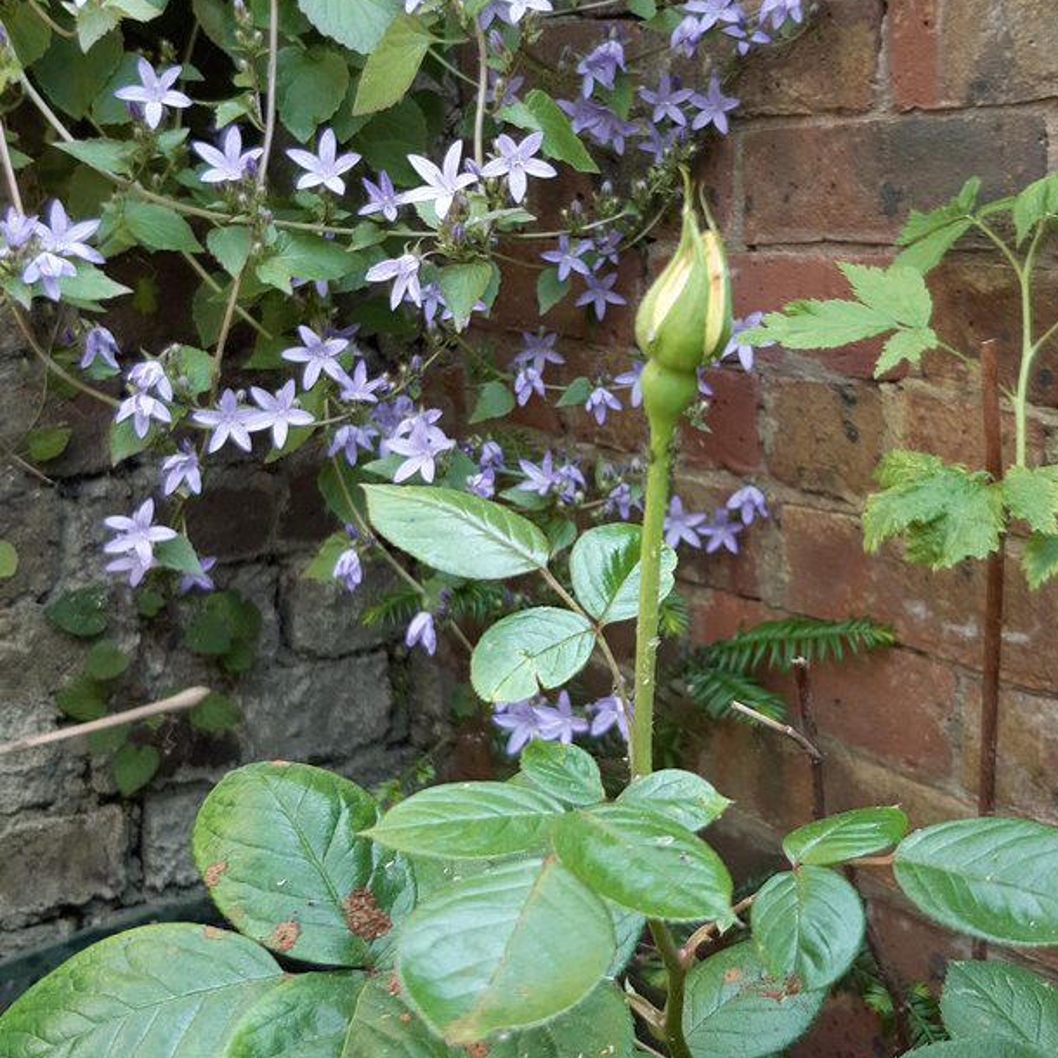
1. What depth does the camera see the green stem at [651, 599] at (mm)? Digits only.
526
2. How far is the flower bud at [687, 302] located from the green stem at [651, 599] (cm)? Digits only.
9.1
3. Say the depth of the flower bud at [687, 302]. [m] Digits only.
0.483
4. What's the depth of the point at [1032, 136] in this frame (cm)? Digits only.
96.3
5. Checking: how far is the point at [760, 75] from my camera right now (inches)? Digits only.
45.0
